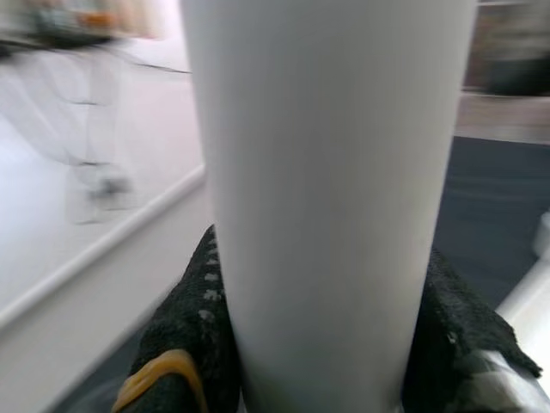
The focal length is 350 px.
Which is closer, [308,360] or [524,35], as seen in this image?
[308,360]

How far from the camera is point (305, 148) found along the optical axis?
49 millimetres

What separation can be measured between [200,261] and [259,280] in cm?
2.1

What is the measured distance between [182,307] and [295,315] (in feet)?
0.067

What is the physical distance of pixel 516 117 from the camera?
0.827 metres

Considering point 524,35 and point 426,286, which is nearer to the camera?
point 426,286

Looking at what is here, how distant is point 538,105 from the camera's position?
2.659ft

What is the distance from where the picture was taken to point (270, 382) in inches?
2.41

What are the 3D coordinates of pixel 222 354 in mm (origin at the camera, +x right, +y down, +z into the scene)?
(-10, 26, 60)

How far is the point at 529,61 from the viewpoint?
79.4 cm

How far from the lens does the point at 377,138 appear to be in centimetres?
4.8

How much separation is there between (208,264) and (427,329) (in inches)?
1.67

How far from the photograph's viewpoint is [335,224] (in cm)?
5.2

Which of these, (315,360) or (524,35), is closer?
(315,360)

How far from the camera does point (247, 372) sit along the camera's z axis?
6.4 cm

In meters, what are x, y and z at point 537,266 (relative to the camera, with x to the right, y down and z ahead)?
(0.232, 0.058, 0.309)

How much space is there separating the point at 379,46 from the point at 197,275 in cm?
5.0

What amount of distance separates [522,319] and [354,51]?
11.76 inches

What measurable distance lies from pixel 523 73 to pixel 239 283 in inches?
39.11

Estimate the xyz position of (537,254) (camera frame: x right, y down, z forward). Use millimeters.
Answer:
(243, 49, 323)

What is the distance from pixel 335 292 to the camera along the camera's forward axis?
0.053 meters
